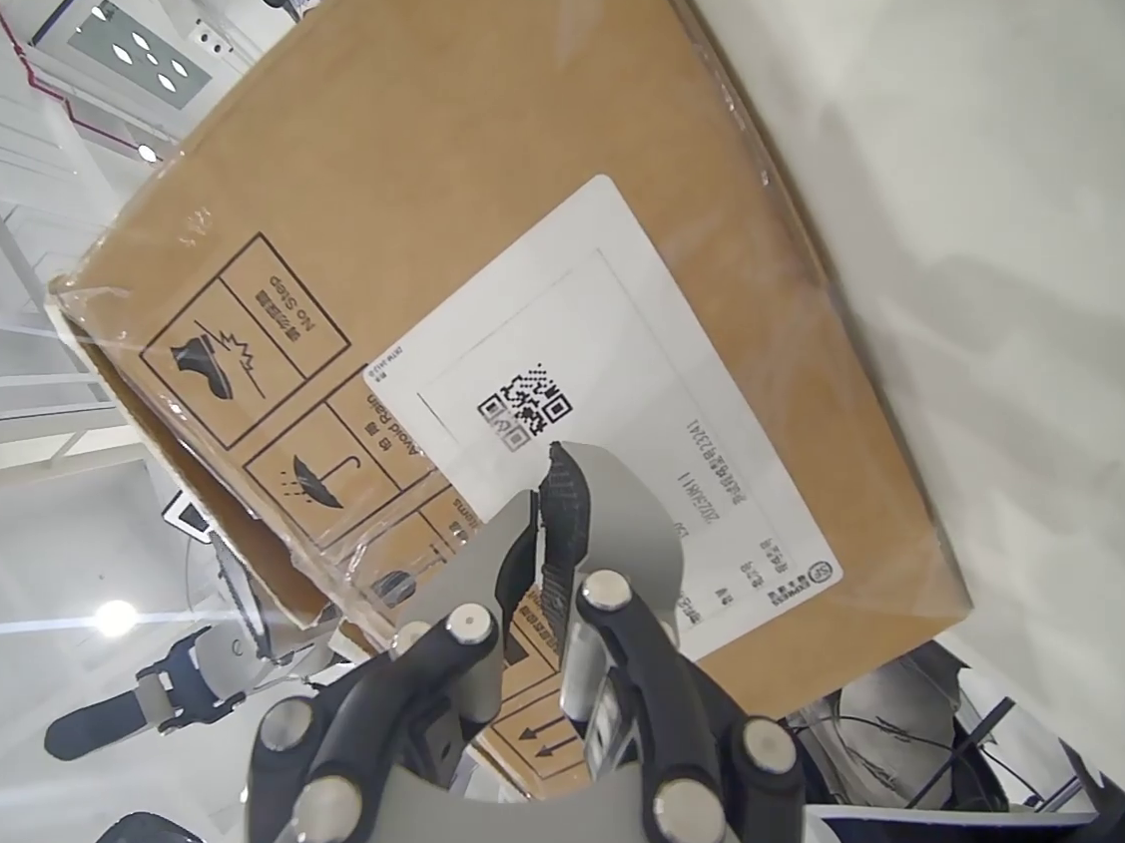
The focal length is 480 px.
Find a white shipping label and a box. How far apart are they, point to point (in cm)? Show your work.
White shipping label: at (624, 377), depth: about 12.6 cm
Box: at (467, 224), depth: about 11.4 cm
Offset across the image: about 5.3 cm
Depth offset = 12.6 - 11.4 = 1.2 cm
Distance = sqrt(offset across the image^2 + depth offset^2) = sqrt(5.3^2 + 1.2^2) = 5.4 cm
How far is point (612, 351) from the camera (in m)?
0.124
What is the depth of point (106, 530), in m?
3.920
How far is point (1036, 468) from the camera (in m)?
0.079
